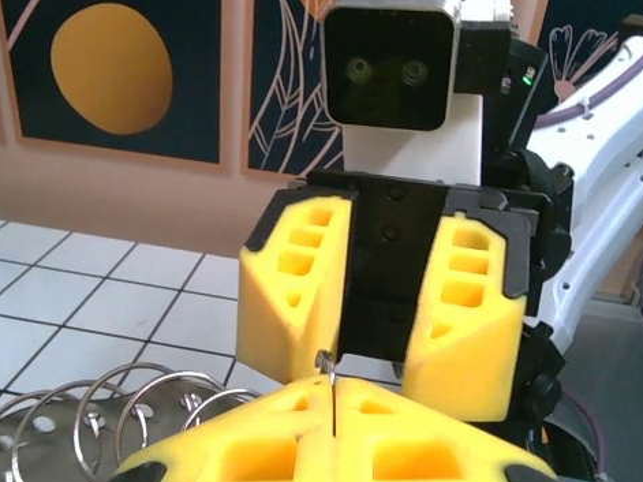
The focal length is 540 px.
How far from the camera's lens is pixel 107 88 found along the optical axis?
745 millimetres

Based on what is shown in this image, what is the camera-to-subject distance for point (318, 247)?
0.152 metres

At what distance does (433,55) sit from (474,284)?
7.1 centimetres

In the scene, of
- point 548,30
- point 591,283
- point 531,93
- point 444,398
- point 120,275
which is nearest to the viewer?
point 444,398

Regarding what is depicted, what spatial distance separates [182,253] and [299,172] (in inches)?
7.87

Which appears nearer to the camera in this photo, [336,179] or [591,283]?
[336,179]

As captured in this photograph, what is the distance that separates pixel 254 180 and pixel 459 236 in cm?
63.7

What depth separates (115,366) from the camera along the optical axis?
561mm

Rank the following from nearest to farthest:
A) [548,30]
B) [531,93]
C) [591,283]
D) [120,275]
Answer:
[531,93] < [591,283] < [548,30] < [120,275]

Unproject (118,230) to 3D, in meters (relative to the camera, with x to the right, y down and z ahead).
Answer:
(-0.315, -0.017, 0.837)

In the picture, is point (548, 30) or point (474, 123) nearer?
point (474, 123)

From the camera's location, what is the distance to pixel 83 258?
0.724 meters

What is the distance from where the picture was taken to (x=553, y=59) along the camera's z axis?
2.084 ft

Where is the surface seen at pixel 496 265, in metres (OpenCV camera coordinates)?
(0.047, 0.006, 0.145)

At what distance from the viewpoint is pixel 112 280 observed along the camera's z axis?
0.687 meters

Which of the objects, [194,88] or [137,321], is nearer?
[137,321]

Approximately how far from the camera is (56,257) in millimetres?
721

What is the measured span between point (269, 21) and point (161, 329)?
1.309ft

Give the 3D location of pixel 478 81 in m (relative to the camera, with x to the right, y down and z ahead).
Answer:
(0.051, -0.052, 0.172)

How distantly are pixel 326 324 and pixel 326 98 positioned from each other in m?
0.078

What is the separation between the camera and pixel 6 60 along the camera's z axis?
0.747m

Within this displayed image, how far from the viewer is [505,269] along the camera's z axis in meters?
0.143

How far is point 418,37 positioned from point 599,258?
33.0 centimetres
